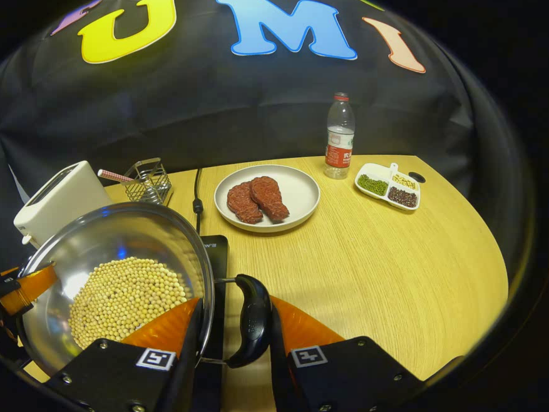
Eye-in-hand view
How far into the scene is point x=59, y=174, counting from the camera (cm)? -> approximately 22.3 centimetres
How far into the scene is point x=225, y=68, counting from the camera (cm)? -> approximately 36.8 centimetres
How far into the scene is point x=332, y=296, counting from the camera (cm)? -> approximately 24.1 centimetres
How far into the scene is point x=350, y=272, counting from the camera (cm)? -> approximately 27.1 centimetres
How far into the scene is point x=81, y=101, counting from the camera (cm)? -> approximately 28.1 centimetres
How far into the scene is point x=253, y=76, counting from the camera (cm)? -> approximately 39.6 centimetres
